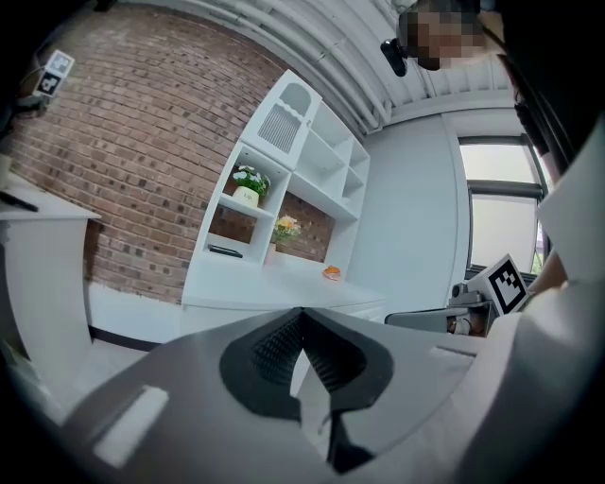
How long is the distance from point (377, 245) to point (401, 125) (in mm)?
1602

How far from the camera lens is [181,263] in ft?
2.169

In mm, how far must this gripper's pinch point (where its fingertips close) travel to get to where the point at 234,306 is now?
203

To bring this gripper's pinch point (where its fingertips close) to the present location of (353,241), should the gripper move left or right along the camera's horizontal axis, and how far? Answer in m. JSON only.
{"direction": "right", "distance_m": 0.404}

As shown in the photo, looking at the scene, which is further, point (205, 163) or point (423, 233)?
point (423, 233)

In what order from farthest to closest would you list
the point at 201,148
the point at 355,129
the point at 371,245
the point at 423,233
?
the point at 355,129, the point at 371,245, the point at 423,233, the point at 201,148

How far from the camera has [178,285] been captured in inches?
25.51

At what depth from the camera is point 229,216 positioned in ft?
2.635

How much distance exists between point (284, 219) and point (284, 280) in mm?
335

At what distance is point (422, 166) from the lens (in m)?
1.058

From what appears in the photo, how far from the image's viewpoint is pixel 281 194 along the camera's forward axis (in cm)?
67.6

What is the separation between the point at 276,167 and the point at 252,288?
0.574 m

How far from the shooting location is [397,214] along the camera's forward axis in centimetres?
116.7

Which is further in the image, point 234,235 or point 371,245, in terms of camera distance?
point 371,245

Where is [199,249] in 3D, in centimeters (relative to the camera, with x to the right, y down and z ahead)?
(-38.6, 3.8, 47.5)

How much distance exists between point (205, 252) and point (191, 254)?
0.317m

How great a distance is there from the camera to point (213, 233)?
693 mm

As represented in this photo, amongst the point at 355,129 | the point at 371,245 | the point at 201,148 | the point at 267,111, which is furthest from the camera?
the point at 355,129

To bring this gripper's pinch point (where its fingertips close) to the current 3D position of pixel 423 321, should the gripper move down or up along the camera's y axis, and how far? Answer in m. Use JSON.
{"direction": "down", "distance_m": 0.040}

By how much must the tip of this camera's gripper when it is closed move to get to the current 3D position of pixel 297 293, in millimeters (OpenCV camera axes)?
(-21, 113, 309)

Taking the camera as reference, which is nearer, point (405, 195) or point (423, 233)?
point (423, 233)

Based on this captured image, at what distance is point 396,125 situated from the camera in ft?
4.421

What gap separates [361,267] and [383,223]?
0.467m

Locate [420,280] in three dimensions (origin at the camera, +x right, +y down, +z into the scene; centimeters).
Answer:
(91.6, 31.8, 89.4)

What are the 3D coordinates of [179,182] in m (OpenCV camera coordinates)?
(-0.666, -0.307, 0.606)

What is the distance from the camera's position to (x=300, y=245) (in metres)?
1.177

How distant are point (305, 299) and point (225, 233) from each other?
655 millimetres
